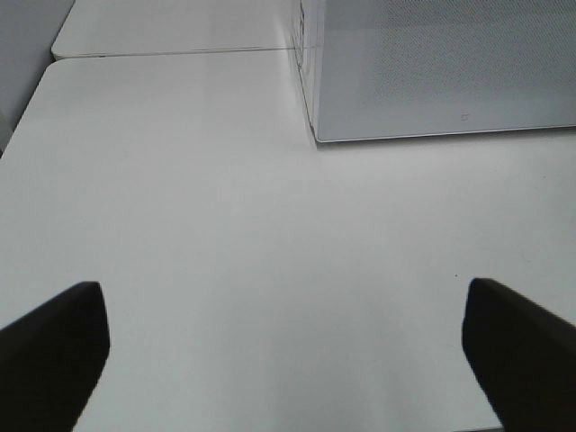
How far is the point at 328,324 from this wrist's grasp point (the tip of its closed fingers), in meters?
0.26

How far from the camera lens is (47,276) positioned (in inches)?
16.01

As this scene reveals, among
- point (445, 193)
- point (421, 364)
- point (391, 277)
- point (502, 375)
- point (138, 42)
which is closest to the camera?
point (502, 375)

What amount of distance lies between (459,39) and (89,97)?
455 mm

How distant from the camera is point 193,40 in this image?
68.7cm

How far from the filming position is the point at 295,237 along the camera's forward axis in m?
0.43

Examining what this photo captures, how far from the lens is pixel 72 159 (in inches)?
20.12

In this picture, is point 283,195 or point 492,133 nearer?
point 283,195

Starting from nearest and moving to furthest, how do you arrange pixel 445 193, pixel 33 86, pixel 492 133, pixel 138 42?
pixel 445 193 < pixel 492 133 < pixel 33 86 < pixel 138 42

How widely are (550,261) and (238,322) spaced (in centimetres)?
28.5

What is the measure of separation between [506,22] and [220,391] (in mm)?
415

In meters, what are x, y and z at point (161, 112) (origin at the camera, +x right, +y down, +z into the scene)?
(-0.159, -0.107, 0.567)

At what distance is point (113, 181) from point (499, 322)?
1.484 feet

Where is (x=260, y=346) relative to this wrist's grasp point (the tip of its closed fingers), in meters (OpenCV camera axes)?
(-0.021, 0.089, 0.237)

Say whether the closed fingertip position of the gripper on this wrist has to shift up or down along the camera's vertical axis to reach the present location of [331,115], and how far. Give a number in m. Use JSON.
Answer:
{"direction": "up", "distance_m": 0.119}

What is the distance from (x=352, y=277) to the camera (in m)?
0.40

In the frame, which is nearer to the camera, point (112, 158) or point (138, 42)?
point (112, 158)

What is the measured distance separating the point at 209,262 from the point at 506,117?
368 millimetres

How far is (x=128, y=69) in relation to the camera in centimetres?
63.3

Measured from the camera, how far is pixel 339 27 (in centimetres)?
40.8

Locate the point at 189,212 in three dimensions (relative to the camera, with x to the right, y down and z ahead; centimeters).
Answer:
(-9.9, 1.7, 45.4)

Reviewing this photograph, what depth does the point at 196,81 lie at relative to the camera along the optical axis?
61.1cm

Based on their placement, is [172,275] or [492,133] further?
[492,133]

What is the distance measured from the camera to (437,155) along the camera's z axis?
50.2cm

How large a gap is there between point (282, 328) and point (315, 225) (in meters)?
0.11

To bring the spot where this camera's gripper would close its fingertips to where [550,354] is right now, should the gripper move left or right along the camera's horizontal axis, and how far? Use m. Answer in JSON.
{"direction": "right", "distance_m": 0.051}

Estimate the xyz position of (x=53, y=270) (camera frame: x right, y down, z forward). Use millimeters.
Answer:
(-214, 68, 411)
